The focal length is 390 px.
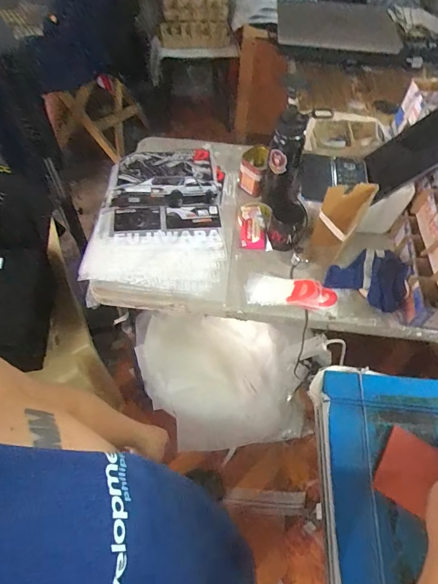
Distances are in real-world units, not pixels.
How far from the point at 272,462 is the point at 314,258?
33.41 inches

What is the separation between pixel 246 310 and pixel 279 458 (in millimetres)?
839

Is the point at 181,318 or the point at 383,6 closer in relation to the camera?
the point at 181,318

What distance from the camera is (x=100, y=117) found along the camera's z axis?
2.309m

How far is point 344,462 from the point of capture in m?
0.528

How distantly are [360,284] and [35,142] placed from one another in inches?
79.94

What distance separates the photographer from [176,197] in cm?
108.6

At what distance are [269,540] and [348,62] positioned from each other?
6.205ft

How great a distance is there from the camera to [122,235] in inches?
39.31

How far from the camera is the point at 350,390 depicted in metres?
0.580

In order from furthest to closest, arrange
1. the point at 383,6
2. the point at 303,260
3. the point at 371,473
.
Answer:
the point at 383,6 → the point at 303,260 → the point at 371,473

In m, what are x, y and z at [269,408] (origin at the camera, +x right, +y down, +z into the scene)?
(0.148, 0.338, 1.126)

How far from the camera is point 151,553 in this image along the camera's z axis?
1.037ft

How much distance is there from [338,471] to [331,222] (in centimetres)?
53.4

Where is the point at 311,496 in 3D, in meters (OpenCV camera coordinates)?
(0.321, 0.713, 1.347)

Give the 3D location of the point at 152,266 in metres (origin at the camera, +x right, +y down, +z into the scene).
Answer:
(-0.161, -0.063, 0.936)

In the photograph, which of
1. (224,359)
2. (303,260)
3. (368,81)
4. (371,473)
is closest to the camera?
(371,473)

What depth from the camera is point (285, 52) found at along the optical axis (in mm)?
1668

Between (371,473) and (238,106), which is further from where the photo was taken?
(238,106)

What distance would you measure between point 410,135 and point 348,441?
2.676 ft

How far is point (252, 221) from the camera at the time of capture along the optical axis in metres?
1.021

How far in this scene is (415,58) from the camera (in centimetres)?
164.7

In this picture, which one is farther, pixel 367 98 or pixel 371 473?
pixel 367 98
